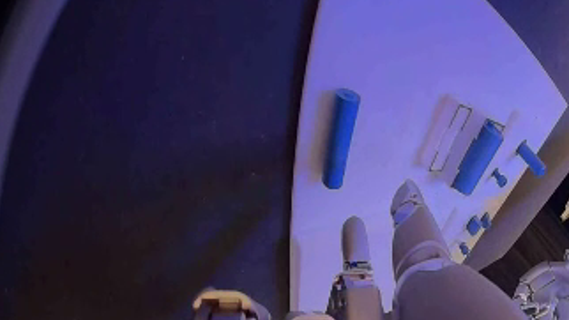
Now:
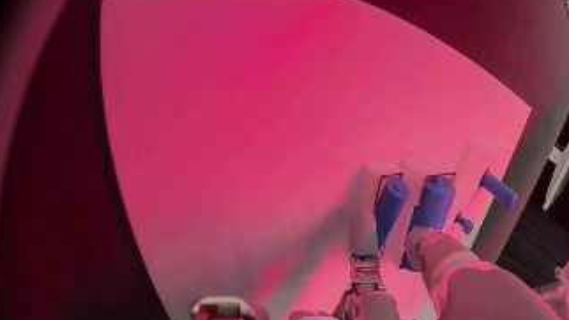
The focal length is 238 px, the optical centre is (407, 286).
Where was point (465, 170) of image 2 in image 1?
[510, 130]
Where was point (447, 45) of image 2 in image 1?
[518, 32]
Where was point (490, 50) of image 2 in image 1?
[545, 46]
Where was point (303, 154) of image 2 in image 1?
[423, 63]
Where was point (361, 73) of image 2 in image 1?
[467, 29]
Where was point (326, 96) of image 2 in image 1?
[446, 33]
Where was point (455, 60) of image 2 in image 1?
[520, 45]
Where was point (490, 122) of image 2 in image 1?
[534, 102]
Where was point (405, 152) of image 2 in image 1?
[476, 96]
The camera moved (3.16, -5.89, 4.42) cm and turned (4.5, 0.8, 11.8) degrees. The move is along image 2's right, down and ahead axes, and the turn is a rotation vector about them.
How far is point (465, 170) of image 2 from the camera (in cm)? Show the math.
In image 1: (510, 130)
Lens distortion: too large to triangulate
Estimated depth ≈ 21.3 cm
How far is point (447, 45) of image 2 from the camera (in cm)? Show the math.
In image 1: (518, 32)
Lens distortion: too large to triangulate
Estimated depth ≈ 11.6 cm
